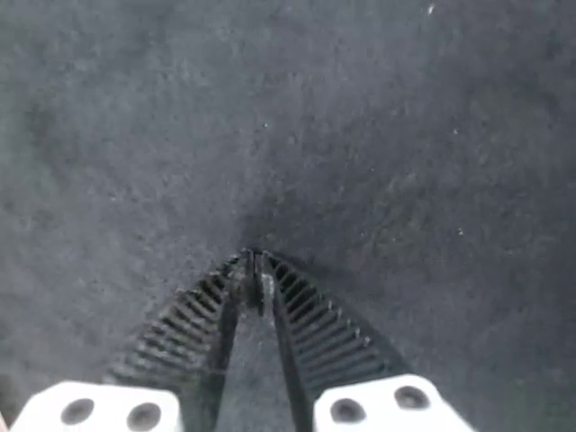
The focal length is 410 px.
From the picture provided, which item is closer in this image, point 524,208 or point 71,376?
point 524,208

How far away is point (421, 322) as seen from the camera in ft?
0.40

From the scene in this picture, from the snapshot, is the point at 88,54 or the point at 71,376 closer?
the point at 88,54

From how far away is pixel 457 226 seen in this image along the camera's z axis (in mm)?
113

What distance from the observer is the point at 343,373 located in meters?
0.08

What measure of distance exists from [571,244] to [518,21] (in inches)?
2.41

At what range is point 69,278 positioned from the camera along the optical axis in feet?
0.41

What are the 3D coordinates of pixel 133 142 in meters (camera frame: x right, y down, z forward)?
(-0.041, -0.019, 0.113)

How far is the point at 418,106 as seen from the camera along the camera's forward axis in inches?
4.20

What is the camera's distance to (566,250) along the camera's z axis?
0.372 feet

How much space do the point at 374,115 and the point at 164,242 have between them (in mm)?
69

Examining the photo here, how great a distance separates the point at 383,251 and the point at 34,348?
0.374ft

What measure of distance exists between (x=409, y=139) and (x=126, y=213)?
0.267ft

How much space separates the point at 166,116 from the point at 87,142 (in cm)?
2.4

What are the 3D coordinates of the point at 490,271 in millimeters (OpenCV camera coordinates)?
(59, 17, 116)

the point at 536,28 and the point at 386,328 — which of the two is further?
the point at 386,328

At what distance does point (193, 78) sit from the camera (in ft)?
0.35

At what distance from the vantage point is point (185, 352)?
8.9 cm

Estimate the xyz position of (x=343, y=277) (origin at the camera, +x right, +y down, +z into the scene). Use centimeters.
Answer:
(1.8, 2.0, 11.9)

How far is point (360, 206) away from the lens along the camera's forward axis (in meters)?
0.11

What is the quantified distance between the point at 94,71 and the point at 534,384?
0.16 meters
